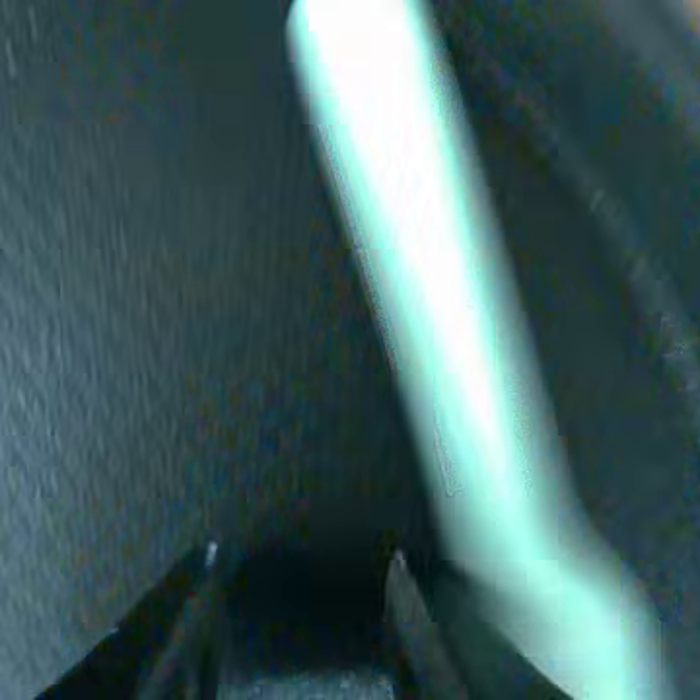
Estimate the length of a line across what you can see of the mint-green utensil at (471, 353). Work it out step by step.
Actual size ≈ 2.4 cm
Opposite edges: (398, 381), (528, 333)
Apparent size = √((528 - 398)² + (381 - 333)²) = 139 px
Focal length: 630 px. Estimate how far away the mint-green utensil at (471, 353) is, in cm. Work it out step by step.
Depth = focal length · actual size / apparent size = 630 · 2.4 / 139 = 10.9 cm
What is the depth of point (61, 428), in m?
0.101
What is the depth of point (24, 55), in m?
0.105
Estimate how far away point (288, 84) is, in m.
0.105
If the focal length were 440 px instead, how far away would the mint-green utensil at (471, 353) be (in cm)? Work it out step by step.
Depth = focal length · actual size / apparent size = 440 · 2.4 / 139 = 7.6 cm
